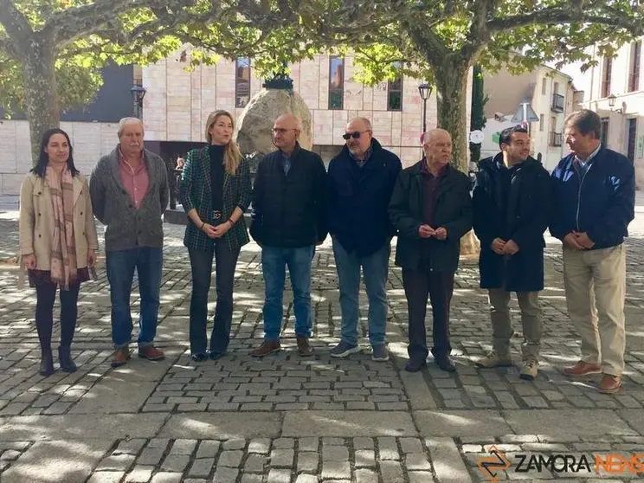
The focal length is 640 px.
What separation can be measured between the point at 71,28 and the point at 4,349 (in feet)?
18.6

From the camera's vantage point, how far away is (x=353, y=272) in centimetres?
537

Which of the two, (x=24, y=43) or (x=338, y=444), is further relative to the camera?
(x=24, y=43)

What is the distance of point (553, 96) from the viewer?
151 ft

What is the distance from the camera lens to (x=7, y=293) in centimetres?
805

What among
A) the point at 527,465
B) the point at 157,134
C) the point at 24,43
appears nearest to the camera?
the point at 527,465

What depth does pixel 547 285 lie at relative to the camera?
28.1 feet

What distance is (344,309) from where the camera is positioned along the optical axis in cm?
545

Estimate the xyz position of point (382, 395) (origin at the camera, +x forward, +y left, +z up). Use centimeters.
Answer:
(443, -42, -107)

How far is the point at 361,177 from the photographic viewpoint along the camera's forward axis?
17.0 ft

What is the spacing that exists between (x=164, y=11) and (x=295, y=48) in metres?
3.45

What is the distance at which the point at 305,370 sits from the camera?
502 cm

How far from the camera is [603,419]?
3943mm

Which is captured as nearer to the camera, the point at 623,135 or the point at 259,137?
the point at 259,137

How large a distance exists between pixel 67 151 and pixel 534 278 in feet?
12.3

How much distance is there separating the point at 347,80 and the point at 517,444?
95.1ft

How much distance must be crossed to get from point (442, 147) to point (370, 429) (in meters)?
2.22

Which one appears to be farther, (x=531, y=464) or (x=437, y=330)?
(x=437, y=330)

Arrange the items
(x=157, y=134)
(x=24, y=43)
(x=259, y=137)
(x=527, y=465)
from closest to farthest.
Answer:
1. (x=527, y=465)
2. (x=24, y=43)
3. (x=259, y=137)
4. (x=157, y=134)

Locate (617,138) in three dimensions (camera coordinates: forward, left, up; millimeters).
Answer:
(42250, -19661, 6822)

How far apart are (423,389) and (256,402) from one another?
119cm

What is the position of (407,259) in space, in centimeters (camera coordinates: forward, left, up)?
(502, -67, -14)

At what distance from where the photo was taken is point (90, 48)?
11.7 meters
